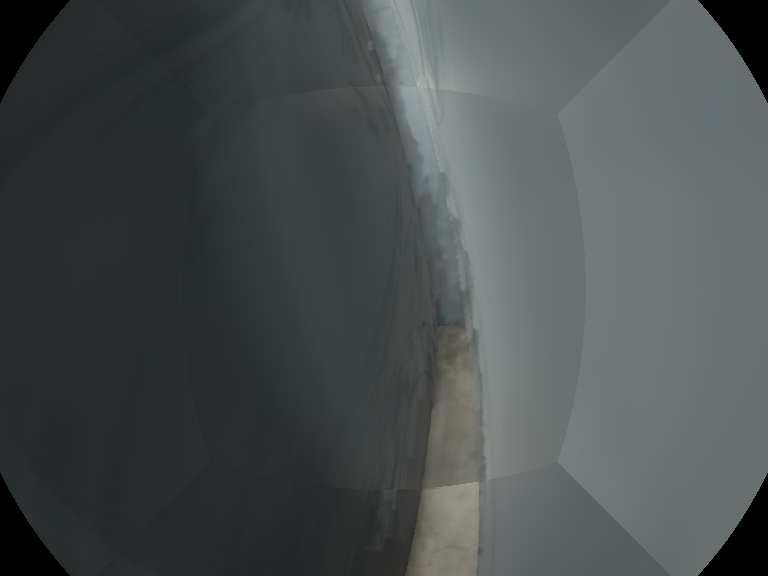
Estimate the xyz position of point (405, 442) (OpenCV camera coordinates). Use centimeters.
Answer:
(4.5, 32.3, 46.9)

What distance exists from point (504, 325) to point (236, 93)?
26.9cm

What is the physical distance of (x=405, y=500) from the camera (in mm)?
407

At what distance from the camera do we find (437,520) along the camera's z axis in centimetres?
45.1

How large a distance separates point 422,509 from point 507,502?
0.57 m

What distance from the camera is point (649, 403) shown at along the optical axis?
20mm

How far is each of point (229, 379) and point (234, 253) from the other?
0.262 feet

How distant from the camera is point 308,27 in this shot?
258 mm

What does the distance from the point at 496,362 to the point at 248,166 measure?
26.1 cm

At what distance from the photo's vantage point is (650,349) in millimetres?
22

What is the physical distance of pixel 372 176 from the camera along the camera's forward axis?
1.683 ft

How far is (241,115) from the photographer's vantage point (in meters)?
0.15

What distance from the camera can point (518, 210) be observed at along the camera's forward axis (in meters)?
0.09

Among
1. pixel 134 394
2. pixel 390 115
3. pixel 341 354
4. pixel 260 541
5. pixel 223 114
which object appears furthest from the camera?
pixel 390 115

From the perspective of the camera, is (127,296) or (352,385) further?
(352,385)

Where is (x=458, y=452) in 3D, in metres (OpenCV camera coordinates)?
(0.229, 0.505, 0.654)

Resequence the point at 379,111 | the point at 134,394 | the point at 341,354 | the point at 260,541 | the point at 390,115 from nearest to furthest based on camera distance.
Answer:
1. the point at 134,394
2. the point at 260,541
3. the point at 341,354
4. the point at 379,111
5. the point at 390,115

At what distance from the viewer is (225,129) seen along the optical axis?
0.446ft

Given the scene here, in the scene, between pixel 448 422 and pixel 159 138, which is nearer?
pixel 159 138

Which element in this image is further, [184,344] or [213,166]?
[213,166]

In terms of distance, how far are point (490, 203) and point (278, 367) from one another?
0.18 meters

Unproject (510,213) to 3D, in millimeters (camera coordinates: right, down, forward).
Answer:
(54, -32, 97)

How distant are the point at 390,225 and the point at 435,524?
77.2cm
